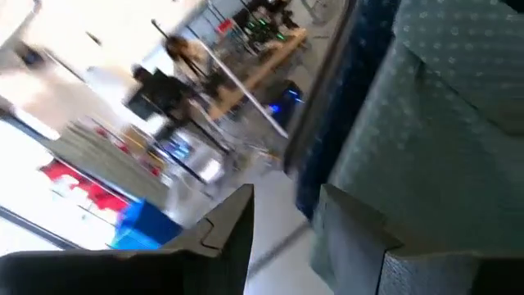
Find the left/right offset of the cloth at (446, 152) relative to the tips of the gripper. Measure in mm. 97 mm right
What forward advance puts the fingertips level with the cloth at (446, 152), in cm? 4.9 cm
